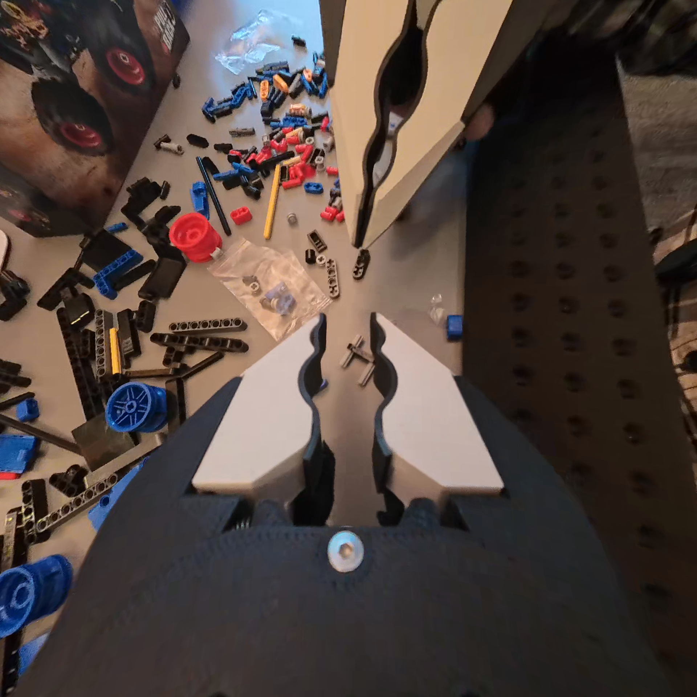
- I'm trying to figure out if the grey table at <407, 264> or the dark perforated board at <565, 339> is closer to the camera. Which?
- the dark perforated board
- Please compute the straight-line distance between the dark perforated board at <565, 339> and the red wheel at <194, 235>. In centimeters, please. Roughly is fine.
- 26 cm
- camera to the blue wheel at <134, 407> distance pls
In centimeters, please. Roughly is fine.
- 18 cm
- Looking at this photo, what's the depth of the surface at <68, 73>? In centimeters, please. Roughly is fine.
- 22 cm
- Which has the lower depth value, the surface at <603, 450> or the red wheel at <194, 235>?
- the surface at <603, 450>
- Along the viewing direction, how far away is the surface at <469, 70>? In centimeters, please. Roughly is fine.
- 11 cm
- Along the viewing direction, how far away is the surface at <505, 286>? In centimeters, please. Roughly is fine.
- 17 cm
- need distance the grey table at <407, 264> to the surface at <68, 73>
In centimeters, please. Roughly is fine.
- 29 cm
